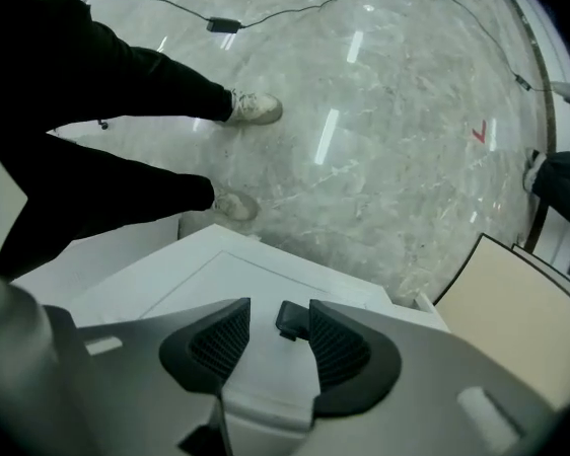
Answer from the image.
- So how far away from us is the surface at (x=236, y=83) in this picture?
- About 49.7 centimeters.
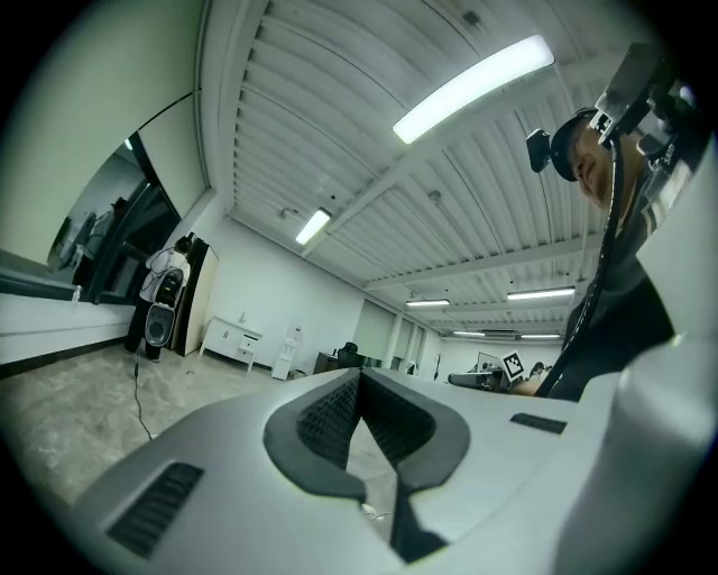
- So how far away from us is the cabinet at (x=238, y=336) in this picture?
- About 280.1 centimeters.
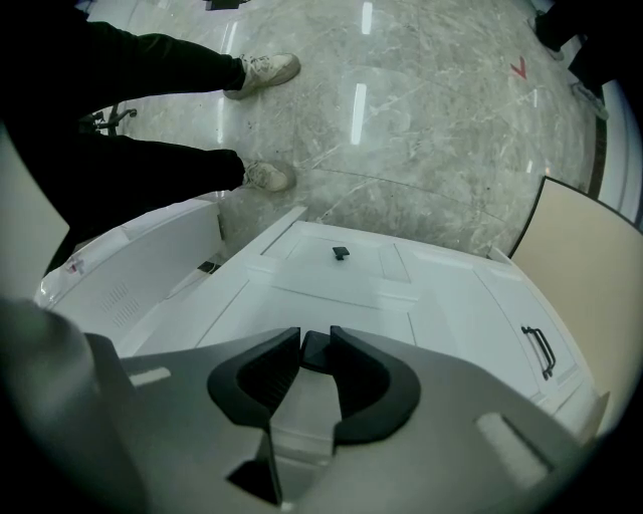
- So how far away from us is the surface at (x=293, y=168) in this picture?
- About 53.2 centimeters.
